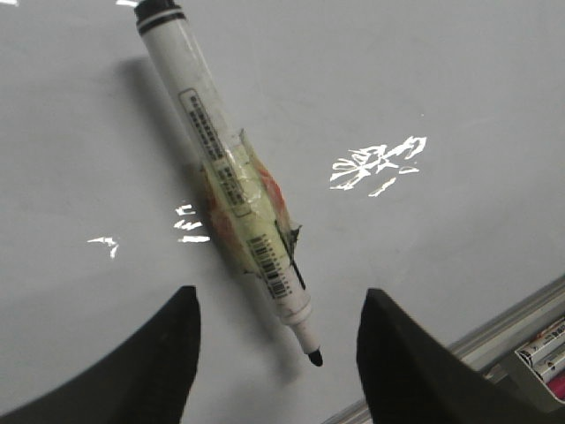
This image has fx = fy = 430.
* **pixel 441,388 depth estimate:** 72 mm
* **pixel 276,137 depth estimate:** 184 mm
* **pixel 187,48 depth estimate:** 142 mm
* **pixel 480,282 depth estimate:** 236 mm
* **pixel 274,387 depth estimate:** 184 mm
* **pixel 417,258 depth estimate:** 217 mm
